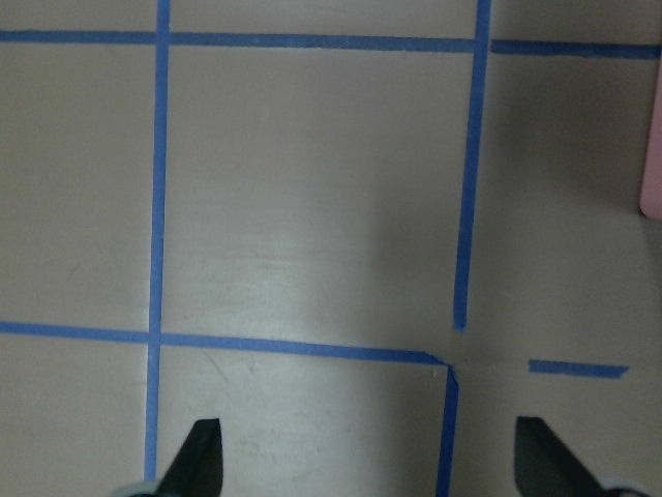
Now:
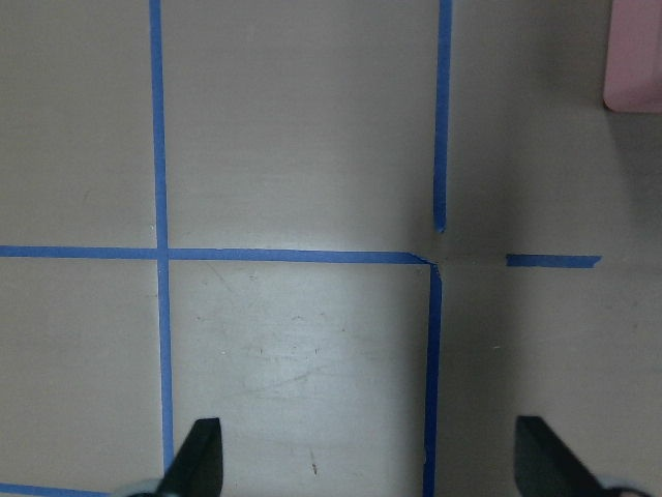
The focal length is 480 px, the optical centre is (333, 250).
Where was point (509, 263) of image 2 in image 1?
[532, 369]
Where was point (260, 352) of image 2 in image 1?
[256, 450]
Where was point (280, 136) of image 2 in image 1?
[292, 220]
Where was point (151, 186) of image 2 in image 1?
[146, 265]
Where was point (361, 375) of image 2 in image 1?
[366, 479]
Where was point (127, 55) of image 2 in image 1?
[127, 121]
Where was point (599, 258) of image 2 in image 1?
[626, 368]
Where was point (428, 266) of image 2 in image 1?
[445, 368]
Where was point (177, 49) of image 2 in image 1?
[183, 119]
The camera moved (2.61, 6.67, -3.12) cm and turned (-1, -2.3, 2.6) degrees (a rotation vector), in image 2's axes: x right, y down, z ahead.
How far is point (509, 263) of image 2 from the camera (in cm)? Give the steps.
Match in image 1: (532, 369)
Lens distortion: small
Corrected for the turn = (532, 369) rotated by (1, 2.3, -2.6) degrees = (559, 352)
Disparity in y = 352 - 263 = 89 px
Pixels from centre = 352 - 250 = 102 px
Depth = (focal length × move down - pixels from centre × move ahead) / disparity = (480 × 6.67 - 102 × (-3.12)) / 89 = (3201.6 - (-318.24)) / 89 = 3519.84 / 89 = 39.5 cm
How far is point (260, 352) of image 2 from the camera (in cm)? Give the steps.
Match in image 1: (256, 450)
Lens distortion: small
Corrected for the turn = (256, 450) rotated by (1, 2.3, -2.6) degrees = (285, 442)
Disparity in y = 442 - 352 = 90 px
Pixels from centre = 442 - 250 = 192 px
Depth = (focal length × move down - pixels from centre × move ahead) / disparity = (480 × 6.67 - 192 × (-3.12)) / 90 = (3201.6 - (-599.04)) / 90 = 3800.64 / 90 = 42.2 cm
